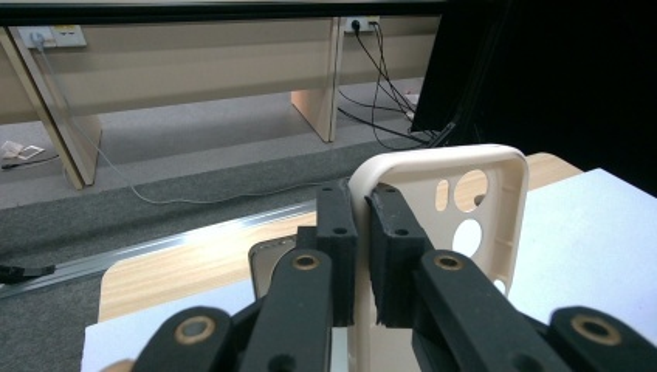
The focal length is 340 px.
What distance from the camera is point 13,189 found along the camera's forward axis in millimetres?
1485

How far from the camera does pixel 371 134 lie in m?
2.029

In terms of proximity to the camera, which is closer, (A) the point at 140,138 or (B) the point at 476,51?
(B) the point at 476,51

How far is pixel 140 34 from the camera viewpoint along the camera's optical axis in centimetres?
128.1

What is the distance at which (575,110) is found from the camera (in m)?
1.106

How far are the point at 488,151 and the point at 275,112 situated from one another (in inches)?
83.56

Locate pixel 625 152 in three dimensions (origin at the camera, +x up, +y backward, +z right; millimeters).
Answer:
(101, -996, 887)

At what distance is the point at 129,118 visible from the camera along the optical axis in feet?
6.724

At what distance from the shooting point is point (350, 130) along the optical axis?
2.041m

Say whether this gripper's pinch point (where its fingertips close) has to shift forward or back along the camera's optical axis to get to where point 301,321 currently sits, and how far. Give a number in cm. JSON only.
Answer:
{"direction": "back", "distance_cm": 5.8}

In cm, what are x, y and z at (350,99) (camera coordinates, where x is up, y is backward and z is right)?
(61.1, -238.4, 16.1)

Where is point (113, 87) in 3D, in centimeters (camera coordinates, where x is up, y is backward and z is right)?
(40.2, -135.7, -87.2)

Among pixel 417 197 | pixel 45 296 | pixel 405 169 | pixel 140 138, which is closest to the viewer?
pixel 405 169

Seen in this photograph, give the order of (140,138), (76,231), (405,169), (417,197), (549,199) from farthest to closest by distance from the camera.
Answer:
(140,138)
(76,231)
(549,199)
(417,197)
(405,169)

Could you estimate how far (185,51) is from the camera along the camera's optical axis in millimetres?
1376

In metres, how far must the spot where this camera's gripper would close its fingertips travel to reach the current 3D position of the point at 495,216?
0.114

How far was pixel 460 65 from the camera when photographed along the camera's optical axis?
1.431 meters

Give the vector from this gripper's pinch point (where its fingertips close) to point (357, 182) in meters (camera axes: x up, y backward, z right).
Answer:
(0.009, -0.011, 0.001)

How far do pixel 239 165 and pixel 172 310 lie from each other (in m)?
1.427

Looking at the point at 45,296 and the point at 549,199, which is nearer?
the point at 549,199

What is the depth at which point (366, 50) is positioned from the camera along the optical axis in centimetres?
158.2

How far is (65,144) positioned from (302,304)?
1738 millimetres

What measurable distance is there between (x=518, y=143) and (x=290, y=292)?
1504mm

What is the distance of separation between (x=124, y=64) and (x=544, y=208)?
4.881ft

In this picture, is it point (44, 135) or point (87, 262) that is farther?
point (44, 135)

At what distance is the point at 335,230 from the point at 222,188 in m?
1.562

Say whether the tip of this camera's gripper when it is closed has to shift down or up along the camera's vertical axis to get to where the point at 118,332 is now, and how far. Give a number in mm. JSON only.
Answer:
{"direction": "down", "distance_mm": 134}
